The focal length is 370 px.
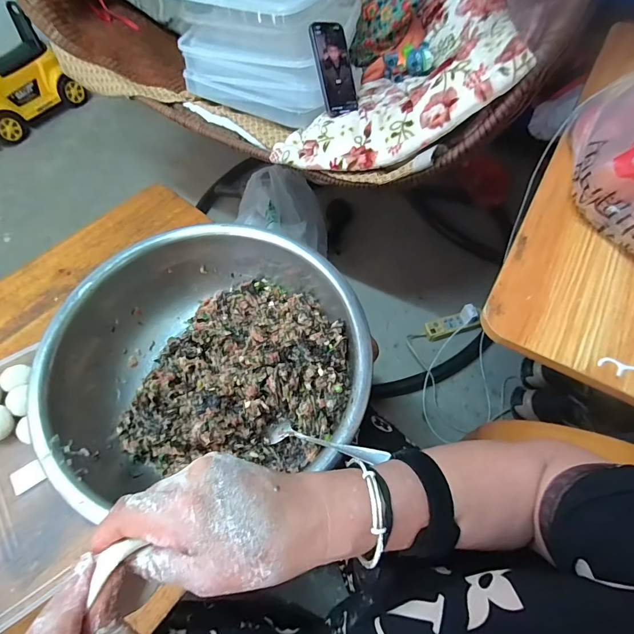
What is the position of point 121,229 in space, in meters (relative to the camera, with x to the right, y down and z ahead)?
(-0.361, -0.162, 0.680)

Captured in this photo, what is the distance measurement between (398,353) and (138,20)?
1181 millimetres

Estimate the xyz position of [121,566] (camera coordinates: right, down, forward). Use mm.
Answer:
(-110, 141, 208)

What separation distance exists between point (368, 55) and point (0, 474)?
41.78 inches

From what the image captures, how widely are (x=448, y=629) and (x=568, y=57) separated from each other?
174.5 cm

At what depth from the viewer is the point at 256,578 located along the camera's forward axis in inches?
7.90

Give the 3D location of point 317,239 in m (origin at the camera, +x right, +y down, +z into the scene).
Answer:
(0.001, -0.261, 1.230)

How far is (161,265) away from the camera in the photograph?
20.99 inches

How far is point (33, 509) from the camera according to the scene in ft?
1.545

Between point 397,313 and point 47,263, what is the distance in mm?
909

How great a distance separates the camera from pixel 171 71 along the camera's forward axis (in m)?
0.926

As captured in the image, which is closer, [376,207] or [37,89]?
[376,207]

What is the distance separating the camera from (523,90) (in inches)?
20.31

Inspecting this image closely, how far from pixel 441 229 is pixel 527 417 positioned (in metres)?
0.786

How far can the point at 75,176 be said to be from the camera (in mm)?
1626

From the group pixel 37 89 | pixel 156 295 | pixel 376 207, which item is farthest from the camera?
pixel 37 89

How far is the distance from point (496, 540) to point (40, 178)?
6.595 feet

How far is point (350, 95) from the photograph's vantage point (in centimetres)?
74.1

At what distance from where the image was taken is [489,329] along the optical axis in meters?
0.406

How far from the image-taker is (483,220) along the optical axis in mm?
1387

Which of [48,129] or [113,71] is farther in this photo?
[48,129]

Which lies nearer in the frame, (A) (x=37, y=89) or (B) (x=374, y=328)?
(B) (x=374, y=328)

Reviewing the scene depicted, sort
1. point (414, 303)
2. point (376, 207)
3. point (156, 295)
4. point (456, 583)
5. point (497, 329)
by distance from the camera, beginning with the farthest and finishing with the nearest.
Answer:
point (376, 207), point (414, 303), point (156, 295), point (497, 329), point (456, 583)
